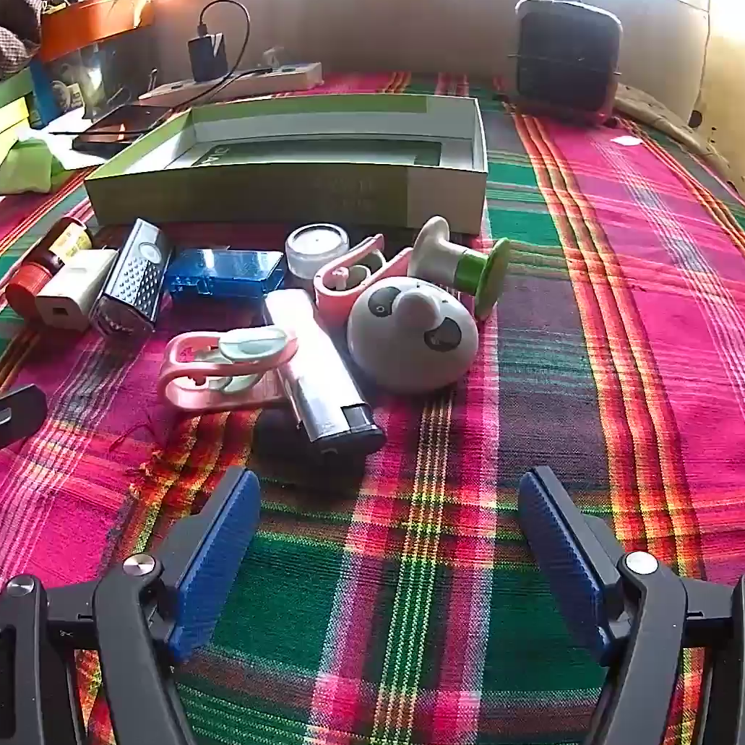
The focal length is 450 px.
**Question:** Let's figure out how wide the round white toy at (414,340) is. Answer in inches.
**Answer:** Approximately 1.7 inches.

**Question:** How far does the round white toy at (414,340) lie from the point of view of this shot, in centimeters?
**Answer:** Approximately 14.1 centimeters.

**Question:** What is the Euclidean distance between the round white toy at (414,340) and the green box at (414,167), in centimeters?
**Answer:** Approximately 9.7 centimeters.

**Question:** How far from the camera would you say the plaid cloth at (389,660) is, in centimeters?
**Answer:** Approximately 8.9 centimeters.

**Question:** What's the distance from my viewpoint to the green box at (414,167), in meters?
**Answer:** Approximately 0.191 meters.

